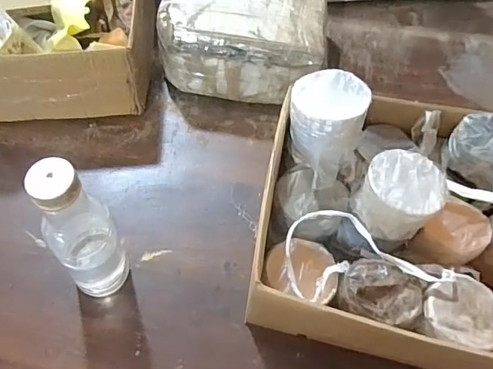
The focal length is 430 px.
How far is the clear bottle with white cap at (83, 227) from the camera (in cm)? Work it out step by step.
Edge pixels: (31, 165), (121, 287)
Actual span: about 15.0 cm
Apparent span = sqrt((121 - 31)^2 + (287 - 165)^2) = 152 px
Depth = focal length * actual span / apparent span = 430 * 15.0 / 152 = 42.4 cm
